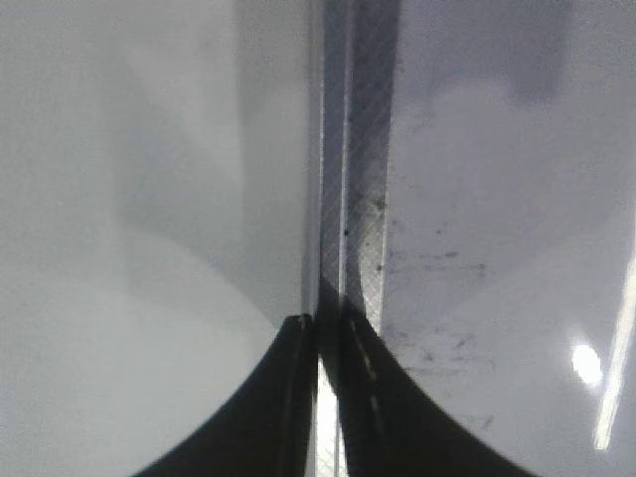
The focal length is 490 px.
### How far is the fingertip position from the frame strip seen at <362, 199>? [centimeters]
Around 4.2 cm

